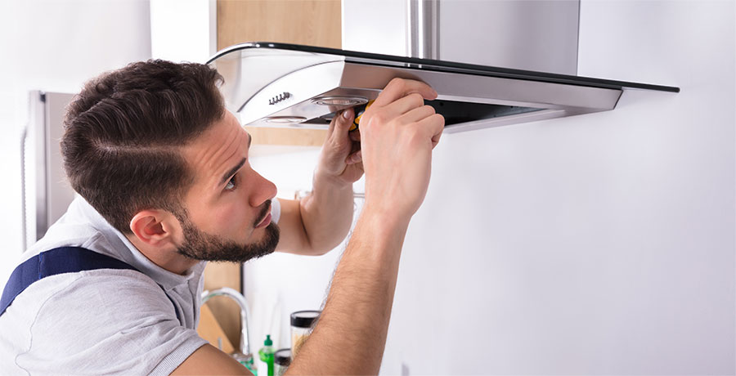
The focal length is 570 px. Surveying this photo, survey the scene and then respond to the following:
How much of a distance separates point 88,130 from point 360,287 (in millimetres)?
491

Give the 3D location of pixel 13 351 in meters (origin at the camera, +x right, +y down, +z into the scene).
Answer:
(-0.52, 0.24, 0.83)

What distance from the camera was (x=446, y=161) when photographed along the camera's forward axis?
1.30 m

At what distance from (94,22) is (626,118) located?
213cm

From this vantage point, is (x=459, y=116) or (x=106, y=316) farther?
(x=459, y=116)

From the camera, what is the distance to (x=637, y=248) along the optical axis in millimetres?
905

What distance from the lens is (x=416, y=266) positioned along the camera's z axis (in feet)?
4.58

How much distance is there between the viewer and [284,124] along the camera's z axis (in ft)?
3.44

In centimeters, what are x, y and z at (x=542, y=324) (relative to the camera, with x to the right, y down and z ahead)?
(33, 26, 108)

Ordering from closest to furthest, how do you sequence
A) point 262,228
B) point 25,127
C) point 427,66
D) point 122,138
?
point 427,66 → point 122,138 → point 262,228 → point 25,127

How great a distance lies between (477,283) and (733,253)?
20.4 inches

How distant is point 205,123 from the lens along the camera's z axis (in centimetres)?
89

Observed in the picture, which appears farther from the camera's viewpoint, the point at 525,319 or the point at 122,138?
the point at 525,319

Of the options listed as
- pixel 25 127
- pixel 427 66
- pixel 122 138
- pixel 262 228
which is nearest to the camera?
pixel 427 66

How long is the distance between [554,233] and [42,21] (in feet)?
6.89

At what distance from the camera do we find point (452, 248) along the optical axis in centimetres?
128

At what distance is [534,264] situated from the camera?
1078 mm

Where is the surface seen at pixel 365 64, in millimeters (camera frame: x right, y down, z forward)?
(-2, -147, 673)

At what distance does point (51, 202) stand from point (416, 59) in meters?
1.71

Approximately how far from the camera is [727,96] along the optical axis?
0.78 meters

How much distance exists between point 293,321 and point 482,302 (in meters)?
0.61

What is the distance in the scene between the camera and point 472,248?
3.99ft

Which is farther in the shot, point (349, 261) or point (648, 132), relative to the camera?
point (648, 132)
